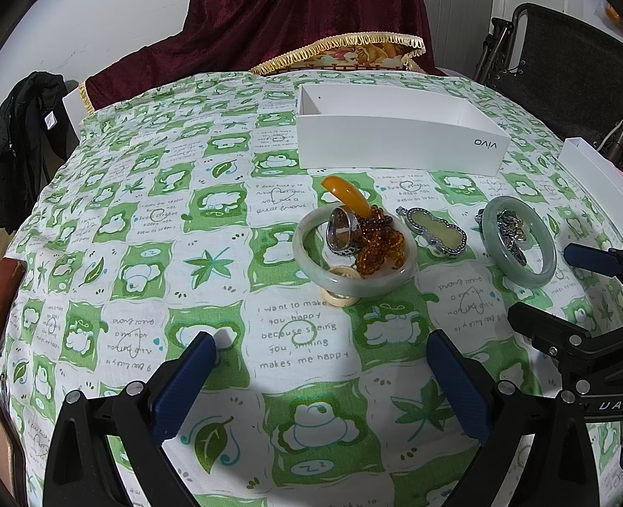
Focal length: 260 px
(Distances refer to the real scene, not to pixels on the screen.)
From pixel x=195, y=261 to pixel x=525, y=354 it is 7.7 inches.
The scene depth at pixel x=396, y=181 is 7.1 inches.
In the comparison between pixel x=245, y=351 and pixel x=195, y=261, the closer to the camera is pixel x=245, y=351.
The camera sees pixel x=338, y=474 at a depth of 2.9 inches.
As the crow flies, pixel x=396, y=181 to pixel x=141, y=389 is 7.7 inches.
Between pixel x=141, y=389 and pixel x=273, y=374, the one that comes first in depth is pixel x=141, y=389.
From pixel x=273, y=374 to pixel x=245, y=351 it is 0.7 inches.
